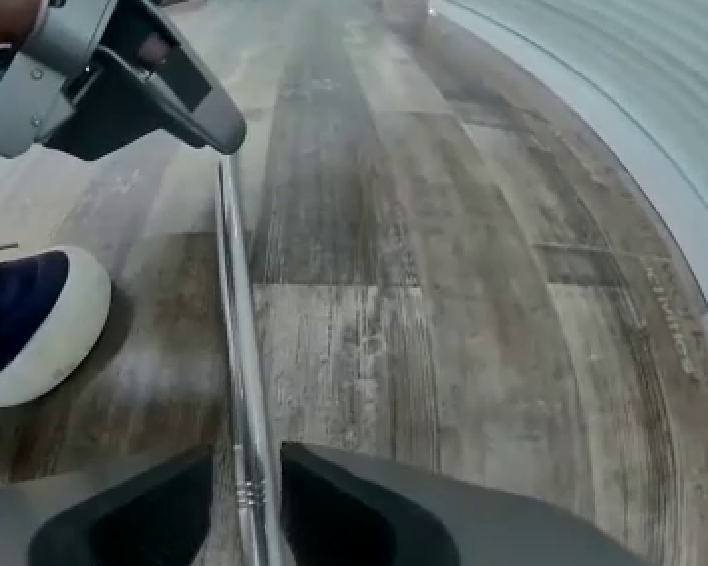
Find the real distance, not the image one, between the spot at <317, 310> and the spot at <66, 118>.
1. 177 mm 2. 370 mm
1

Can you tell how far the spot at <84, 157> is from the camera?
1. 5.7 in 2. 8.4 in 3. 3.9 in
1

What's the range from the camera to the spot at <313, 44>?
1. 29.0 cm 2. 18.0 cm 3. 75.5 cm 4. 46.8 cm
4

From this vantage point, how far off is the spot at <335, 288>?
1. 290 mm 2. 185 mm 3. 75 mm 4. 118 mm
2

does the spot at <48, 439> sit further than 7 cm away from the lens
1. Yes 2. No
1

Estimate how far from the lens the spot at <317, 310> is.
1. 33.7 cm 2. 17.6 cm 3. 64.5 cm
2

